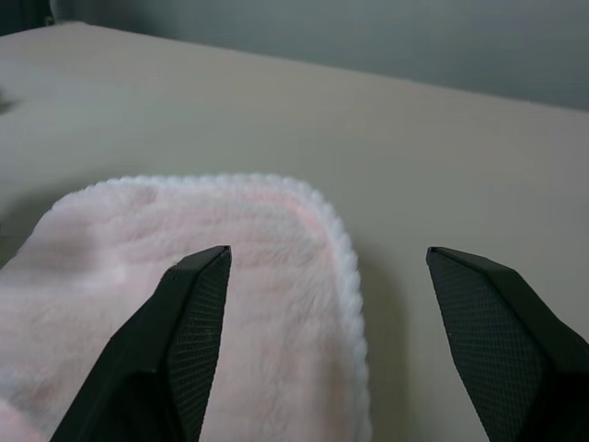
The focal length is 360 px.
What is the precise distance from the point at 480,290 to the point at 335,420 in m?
0.083

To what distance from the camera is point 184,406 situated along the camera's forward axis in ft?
0.211

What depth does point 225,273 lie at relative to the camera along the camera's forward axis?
9.9 centimetres

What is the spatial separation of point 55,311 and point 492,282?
7.22 inches

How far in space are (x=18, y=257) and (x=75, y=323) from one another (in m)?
0.068

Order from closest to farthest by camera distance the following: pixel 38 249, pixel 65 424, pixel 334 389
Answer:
pixel 65 424 < pixel 334 389 < pixel 38 249

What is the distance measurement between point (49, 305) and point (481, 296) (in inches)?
7.34

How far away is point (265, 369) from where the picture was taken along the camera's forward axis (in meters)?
0.138

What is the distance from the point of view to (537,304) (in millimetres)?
68

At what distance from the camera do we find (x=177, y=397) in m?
0.061

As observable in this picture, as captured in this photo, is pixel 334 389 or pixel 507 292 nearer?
pixel 507 292

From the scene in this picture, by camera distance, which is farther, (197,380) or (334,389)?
(334,389)

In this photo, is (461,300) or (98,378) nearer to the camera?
(98,378)

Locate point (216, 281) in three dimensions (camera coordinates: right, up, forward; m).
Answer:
(-0.018, -0.015, 0.088)

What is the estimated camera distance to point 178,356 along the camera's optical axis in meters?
0.062

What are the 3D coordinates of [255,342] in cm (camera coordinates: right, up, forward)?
(-1.3, -4.8, 14.4)

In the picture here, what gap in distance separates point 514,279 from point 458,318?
0.66 inches

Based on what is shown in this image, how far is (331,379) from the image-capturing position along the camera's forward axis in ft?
0.459

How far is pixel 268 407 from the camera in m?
0.130

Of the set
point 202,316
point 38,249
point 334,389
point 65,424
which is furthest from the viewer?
point 38,249

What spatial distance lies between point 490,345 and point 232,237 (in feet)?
0.447

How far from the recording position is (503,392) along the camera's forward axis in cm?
6.7

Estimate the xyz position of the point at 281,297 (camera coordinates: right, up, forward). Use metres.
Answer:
(-0.004, -0.033, 0.157)
